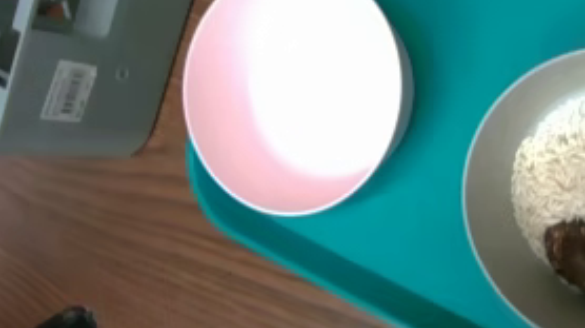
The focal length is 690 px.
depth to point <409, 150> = 34.0 cm
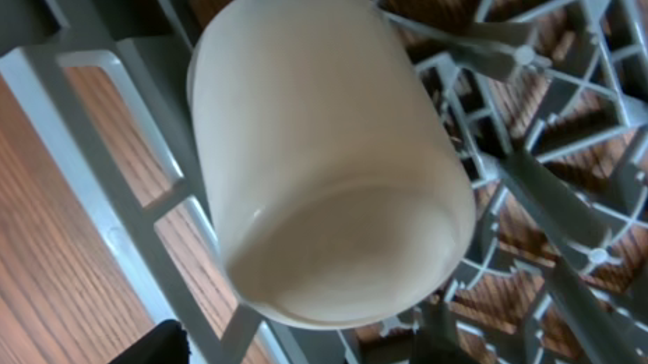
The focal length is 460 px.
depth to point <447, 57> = 17.2 cm
